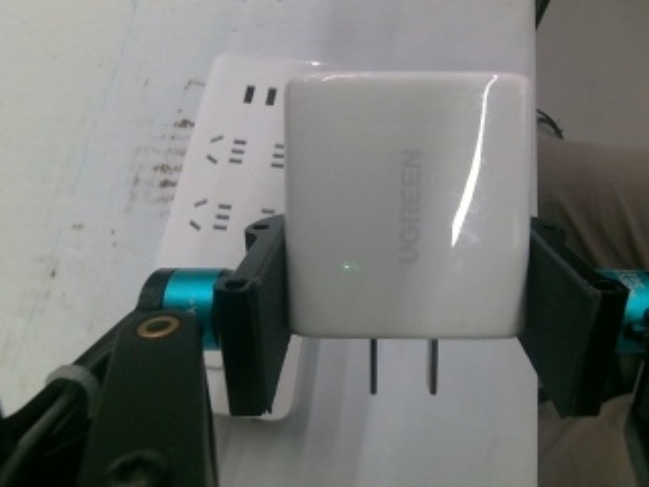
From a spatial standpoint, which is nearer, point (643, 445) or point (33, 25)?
point (643, 445)

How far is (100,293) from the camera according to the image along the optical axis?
275 millimetres

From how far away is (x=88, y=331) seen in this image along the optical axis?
0.880 ft

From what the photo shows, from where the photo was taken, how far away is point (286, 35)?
32.7 centimetres

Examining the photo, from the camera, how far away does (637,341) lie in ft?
0.236

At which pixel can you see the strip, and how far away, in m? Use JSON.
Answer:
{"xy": [226, 193], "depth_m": 0.257}

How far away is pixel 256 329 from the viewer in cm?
7.6

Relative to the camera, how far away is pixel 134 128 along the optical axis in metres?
0.310

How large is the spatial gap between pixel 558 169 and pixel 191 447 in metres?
0.442

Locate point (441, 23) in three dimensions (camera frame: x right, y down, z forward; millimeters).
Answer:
(87, -164, 321)

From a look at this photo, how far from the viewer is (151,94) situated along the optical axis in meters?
0.319

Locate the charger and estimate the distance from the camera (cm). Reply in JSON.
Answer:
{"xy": [404, 201], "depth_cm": 8.7}

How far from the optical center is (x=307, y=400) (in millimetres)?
246

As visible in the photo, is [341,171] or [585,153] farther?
[585,153]

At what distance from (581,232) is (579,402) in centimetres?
38.7

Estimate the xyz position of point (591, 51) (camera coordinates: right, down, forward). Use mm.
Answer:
(666, -479, 1040)

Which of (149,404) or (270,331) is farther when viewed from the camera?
(270,331)

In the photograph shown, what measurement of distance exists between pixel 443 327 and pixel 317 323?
26 millimetres

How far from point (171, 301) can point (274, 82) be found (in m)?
0.224
